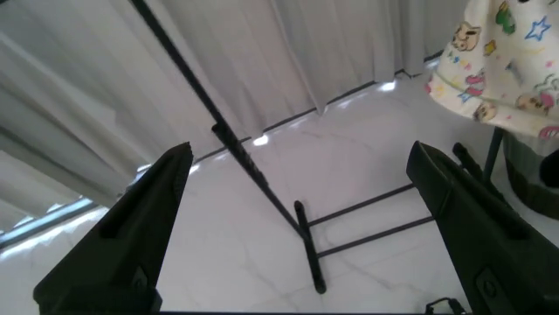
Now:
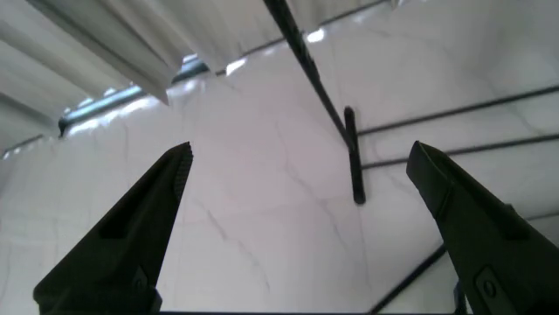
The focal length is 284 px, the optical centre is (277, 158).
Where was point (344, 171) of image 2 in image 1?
[302, 261]
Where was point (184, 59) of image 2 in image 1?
[139, 169]
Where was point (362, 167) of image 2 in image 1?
[318, 256]
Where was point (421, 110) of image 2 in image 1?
[358, 197]
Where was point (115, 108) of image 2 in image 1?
[60, 224]
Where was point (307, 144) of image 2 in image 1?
[265, 240]
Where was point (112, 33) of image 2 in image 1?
[66, 153]
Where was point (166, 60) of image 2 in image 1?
[120, 172]
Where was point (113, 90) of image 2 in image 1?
[59, 205]
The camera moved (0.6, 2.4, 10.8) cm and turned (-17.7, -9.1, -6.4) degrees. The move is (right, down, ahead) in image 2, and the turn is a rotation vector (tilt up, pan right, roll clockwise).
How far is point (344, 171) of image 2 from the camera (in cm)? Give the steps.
In image 1: (302, 261)
Lens distortion: small
Without the rotation = (302, 261) rotated by (17.7, 9.1, 6.4) degrees = (339, 175)
Parallax in x = 339 - 344 = -5 px, too small to triangulate
Depth by eye ≈ 109.9 cm
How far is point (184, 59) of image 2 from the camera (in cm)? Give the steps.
In image 1: (139, 169)
Lens distortion: small
Without the rotation = (139, 169) rotated by (17.7, 9.1, 6.4) degrees = (191, 68)
Parallax in y = 68 - 59 = 9 px, too small to triangulate
Depth by eye ≈ 165.5 cm
